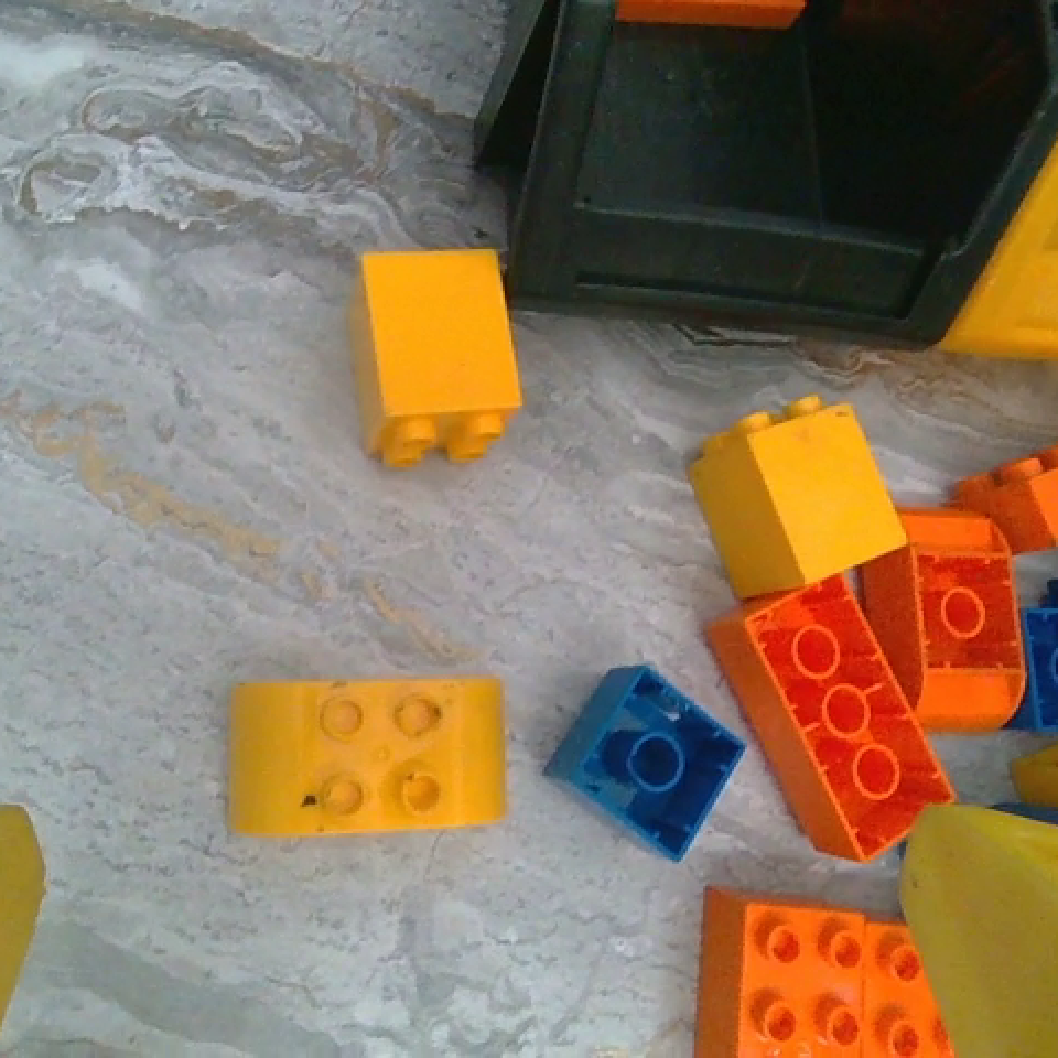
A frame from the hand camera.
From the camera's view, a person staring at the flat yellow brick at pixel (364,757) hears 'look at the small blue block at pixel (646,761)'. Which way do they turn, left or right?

right

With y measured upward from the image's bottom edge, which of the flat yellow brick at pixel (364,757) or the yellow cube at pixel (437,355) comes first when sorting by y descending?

the yellow cube

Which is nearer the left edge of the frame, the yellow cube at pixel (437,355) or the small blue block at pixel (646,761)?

the yellow cube

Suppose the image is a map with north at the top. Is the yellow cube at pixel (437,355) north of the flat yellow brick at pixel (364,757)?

yes

